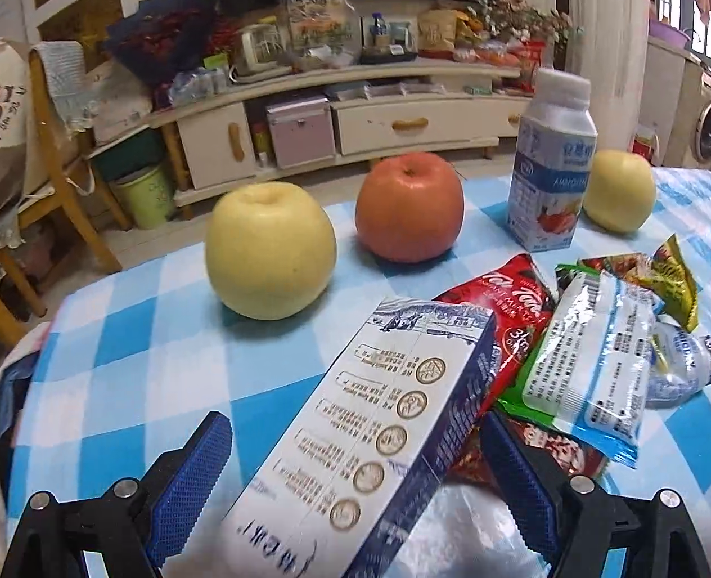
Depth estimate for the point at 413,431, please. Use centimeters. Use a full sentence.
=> The point at 413,431 has a depth from the camera of 10.1 cm.
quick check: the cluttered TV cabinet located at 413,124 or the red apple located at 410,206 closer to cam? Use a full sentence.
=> The nearer to the camera, of the cluttered TV cabinet located at 413,124 and the red apple located at 410,206, is the red apple.
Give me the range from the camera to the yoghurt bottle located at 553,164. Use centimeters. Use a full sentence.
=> From the viewpoint of this photo, the yoghurt bottle located at 553,164 is 19.3 cm away.
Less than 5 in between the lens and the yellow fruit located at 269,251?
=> no
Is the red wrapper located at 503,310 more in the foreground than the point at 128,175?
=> yes
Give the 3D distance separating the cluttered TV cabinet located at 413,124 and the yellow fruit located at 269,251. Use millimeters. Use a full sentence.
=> Taking depth into account, the cluttered TV cabinet located at 413,124 and the yellow fruit located at 269,251 are 1230 mm apart.
